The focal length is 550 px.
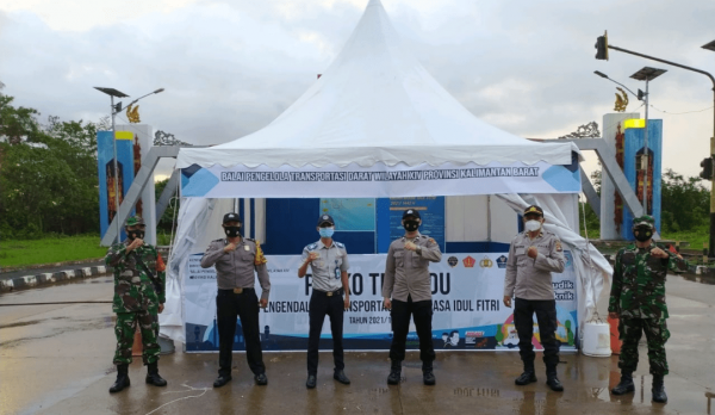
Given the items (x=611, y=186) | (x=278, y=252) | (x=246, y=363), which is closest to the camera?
(x=246, y=363)

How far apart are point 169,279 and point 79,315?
4433 mm

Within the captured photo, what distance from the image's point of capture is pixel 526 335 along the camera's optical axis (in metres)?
5.34

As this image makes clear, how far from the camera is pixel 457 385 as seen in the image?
541 centimetres

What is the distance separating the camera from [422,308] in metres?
5.33

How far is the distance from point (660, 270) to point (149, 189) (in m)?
24.0

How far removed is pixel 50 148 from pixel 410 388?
45.7 m

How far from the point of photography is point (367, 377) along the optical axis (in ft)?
18.7

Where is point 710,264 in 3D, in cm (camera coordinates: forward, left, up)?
(1698, -1089, -174)

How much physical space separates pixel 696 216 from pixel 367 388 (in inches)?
1549

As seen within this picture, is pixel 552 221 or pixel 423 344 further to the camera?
pixel 552 221

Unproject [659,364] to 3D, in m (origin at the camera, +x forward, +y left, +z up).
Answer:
(4.84, -2.65, -1.38)

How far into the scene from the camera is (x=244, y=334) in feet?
18.1

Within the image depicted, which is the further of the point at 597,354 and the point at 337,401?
the point at 597,354

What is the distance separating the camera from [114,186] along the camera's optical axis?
985 inches

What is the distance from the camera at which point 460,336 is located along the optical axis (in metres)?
6.62

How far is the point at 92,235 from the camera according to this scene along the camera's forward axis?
43.1m

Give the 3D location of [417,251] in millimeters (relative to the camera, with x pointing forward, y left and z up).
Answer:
(5188, -566, -409)

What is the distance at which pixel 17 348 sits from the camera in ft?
24.2

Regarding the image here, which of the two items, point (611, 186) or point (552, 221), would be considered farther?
point (611, 186)

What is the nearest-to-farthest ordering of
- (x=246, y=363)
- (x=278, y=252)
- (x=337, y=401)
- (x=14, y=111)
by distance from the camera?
(x=337, y=401) → (x=246, y=363) → (x=278, y=252) → (x=14, y=111)

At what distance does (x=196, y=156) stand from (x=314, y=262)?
7.15ft

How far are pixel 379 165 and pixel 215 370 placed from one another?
117 inches
